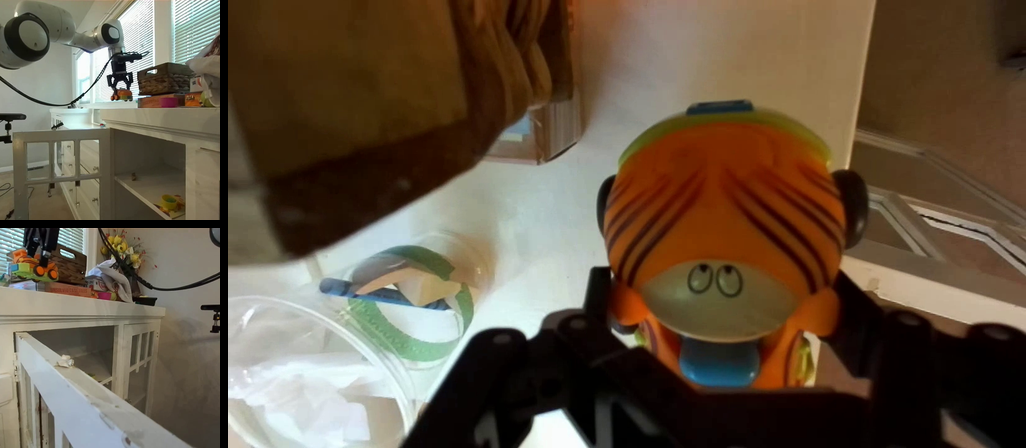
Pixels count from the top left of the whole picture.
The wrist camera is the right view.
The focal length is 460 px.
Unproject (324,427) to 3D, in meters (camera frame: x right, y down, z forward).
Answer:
(-0.206, 0.135, 0.308)

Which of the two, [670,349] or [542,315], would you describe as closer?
[670,349]

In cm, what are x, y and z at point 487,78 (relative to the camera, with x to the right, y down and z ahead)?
(-3.0, -3.1, 9.6)

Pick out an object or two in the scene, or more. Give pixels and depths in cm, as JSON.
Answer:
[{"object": "tabletop", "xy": [714, 55], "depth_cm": 20.2}, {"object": "orange-and-green plastic toy car", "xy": [719, 211], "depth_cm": 13.3}]

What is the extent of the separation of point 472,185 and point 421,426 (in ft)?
0.602

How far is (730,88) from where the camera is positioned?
206 mm

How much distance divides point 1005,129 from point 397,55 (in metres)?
1.460

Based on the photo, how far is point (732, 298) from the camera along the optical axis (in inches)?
5.25

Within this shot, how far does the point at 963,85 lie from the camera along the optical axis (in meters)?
1.118

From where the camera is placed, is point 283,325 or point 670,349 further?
point 283,325

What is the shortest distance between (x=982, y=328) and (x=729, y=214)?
0.068 m

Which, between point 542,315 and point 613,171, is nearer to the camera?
point 613,171

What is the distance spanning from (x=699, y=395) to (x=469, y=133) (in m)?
0.068

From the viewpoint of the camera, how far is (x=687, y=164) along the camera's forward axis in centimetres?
13.9

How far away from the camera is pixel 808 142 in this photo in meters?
0.142

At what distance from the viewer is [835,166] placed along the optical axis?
0.211m

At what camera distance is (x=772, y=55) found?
0.647 feet

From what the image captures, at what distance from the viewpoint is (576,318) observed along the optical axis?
0.397 feet
